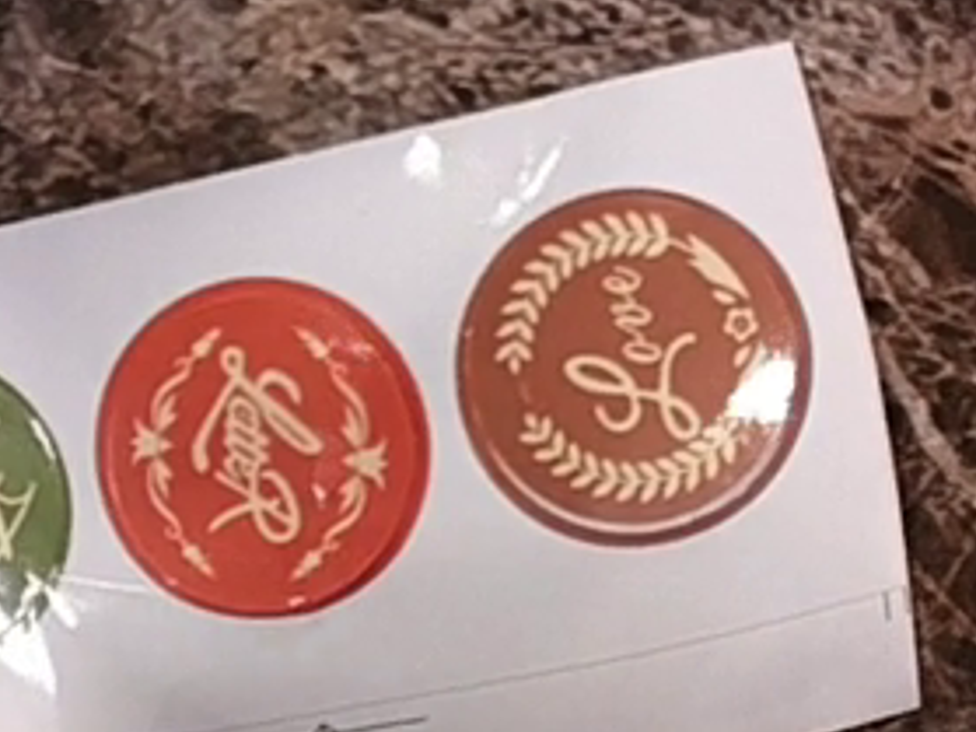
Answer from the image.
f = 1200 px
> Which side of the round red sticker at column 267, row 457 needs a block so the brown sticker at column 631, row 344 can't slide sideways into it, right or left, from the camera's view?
right
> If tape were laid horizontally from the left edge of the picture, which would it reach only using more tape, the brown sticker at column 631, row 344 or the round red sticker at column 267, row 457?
the brown sticker
